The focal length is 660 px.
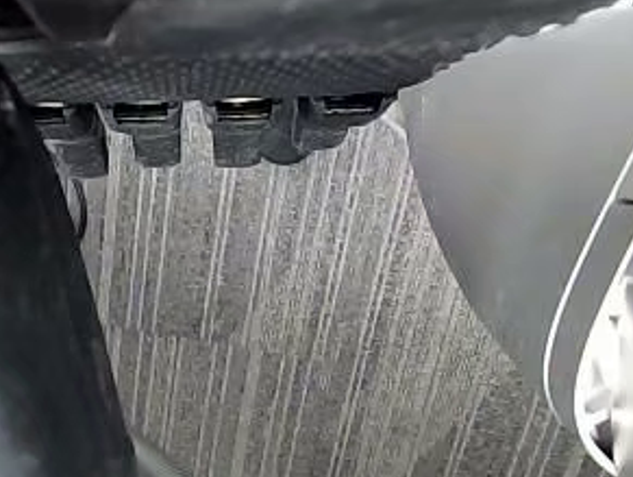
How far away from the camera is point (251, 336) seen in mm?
689

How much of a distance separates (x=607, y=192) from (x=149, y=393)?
61.0cm

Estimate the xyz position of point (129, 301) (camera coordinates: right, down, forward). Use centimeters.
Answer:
(-19.7, 6.7, 67.3)

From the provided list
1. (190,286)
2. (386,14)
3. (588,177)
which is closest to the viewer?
(386,14)

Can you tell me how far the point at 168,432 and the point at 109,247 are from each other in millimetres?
223

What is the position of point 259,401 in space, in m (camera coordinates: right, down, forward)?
(-0.061, 0.178, 0.708)

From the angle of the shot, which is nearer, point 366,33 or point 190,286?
point 366,33

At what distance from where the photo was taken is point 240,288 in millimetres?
674

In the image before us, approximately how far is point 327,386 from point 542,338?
0.546 metres

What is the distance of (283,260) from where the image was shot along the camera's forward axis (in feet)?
2.194

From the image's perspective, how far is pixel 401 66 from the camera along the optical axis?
0.081 meters

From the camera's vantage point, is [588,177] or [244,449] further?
[244,449]

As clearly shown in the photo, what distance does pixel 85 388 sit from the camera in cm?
6.5

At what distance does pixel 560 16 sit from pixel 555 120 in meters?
0.147

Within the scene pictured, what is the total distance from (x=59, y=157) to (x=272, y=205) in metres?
0.532

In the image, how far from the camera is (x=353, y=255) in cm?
67.1

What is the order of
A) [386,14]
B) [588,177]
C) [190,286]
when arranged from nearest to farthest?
[386,14]
[588,177]
[190,286]

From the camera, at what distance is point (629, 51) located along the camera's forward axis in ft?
0.612

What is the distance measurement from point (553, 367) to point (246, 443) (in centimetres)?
59.6

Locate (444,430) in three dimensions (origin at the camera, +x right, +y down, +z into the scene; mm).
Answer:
(133, 205, 724)

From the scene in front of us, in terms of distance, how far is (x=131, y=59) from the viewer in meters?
0.067

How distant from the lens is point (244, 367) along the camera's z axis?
2.289 ft

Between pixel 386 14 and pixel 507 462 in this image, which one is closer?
pixel 386 14
